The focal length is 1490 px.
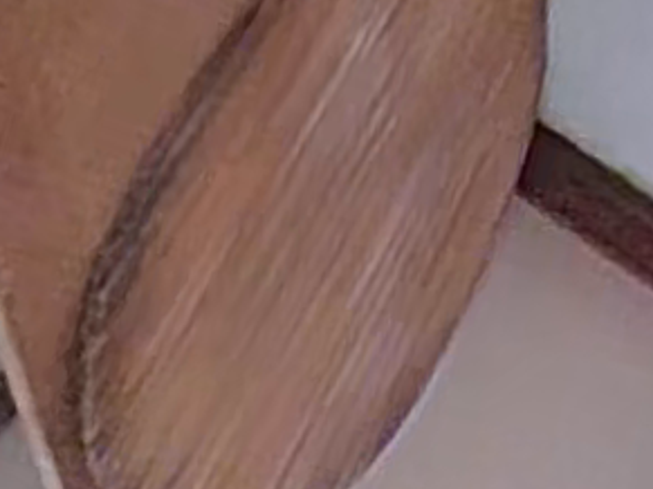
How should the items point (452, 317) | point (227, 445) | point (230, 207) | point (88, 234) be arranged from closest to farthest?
point (88, 234)
point (230, 207)
point (227, 445)
point (452, 317)

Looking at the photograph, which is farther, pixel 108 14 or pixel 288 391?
pixel 288 391

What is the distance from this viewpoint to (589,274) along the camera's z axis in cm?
140.7

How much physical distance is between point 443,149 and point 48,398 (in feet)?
1.38

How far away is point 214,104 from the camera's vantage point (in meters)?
0.88

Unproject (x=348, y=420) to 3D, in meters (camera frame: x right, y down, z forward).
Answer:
(0.019, 0.145, 1.235)

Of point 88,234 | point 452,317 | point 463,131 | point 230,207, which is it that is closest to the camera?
point 88,234

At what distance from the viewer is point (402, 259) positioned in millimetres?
1194

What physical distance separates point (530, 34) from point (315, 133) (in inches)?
12.62

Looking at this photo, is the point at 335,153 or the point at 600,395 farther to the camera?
the point at 600,395

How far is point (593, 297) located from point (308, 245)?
0.44 m

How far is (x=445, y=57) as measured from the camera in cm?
109.5

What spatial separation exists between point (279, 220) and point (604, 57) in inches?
20.67

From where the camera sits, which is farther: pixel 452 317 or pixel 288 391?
pixel 452 317

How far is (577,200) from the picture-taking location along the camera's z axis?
1.43 meters

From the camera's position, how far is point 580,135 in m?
1.44

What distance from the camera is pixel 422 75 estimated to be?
1077 millimetres

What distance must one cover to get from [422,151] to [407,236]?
79 millimetres

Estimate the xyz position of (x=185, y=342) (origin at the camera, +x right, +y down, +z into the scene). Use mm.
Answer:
(-91, 63, 966)

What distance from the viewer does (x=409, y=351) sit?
1.29 m

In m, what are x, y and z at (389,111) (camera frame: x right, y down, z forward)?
(0.045, -0.095, 1.061)

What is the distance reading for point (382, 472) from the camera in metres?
1.27

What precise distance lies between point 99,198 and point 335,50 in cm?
20.6
